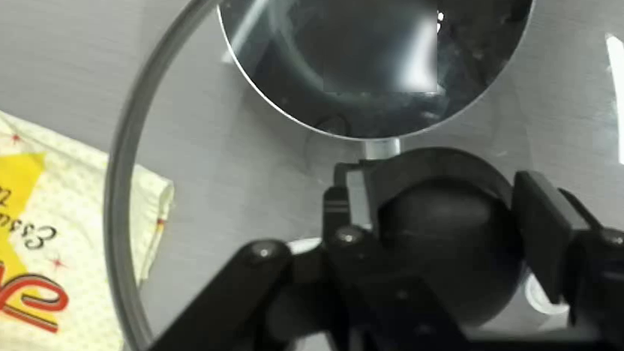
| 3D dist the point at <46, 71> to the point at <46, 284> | 23 centimeters |
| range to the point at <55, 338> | 63 centimeters |
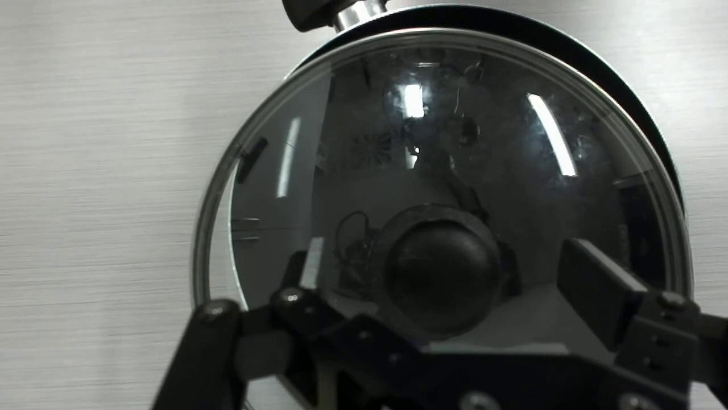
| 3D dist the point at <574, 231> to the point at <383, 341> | 14 centimeters |
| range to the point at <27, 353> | 32 centimeters |
